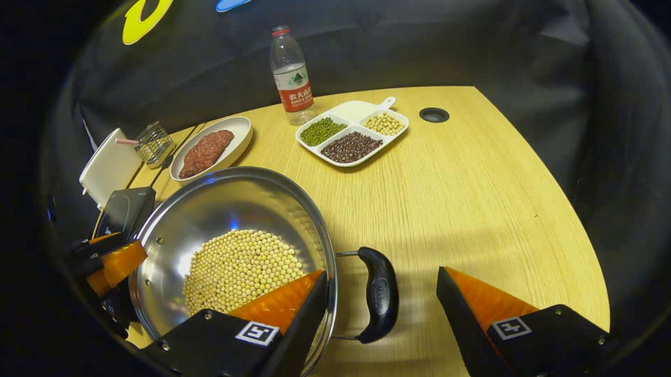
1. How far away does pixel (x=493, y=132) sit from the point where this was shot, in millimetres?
Around 284 millimetres.
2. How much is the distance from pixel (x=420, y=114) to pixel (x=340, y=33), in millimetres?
Around 273 millimetres.
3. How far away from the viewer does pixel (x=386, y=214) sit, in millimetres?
Around 237 millimetres.
